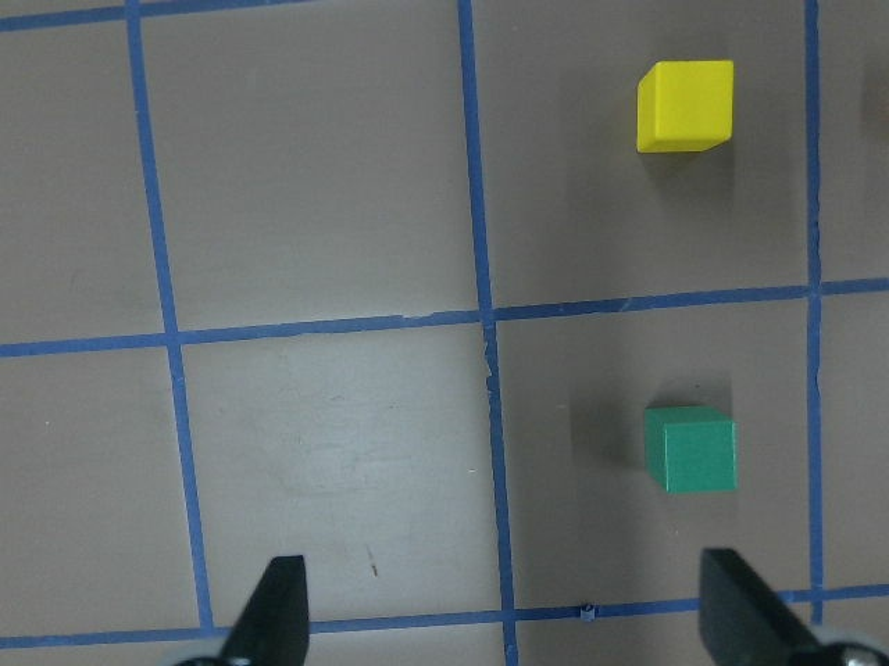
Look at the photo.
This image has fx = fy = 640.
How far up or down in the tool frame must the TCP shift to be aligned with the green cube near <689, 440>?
5 centimetres down.
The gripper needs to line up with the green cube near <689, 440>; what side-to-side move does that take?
15 centimetres right.
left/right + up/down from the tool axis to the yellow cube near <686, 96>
14 centimetres right; 18 centimetres up.
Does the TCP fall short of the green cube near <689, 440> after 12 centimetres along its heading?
Yep.
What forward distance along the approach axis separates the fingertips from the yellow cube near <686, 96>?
27 centimetres.
